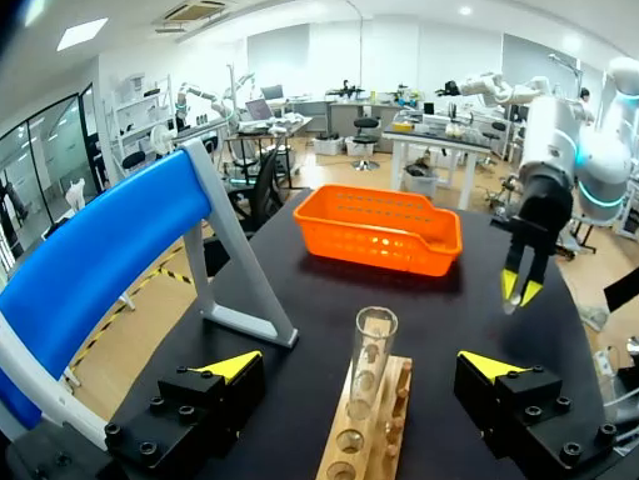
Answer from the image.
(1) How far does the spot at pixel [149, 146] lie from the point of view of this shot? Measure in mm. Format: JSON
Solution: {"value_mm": 3490}
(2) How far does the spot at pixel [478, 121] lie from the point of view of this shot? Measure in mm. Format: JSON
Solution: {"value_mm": 3546}
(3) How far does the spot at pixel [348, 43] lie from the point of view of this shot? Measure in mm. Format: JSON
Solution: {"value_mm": 4148}
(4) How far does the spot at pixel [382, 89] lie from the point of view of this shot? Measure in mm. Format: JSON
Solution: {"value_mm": 4407}
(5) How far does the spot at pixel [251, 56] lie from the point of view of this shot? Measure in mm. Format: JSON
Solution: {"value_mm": 4980}
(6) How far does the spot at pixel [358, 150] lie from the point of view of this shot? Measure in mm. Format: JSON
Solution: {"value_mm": 3460}
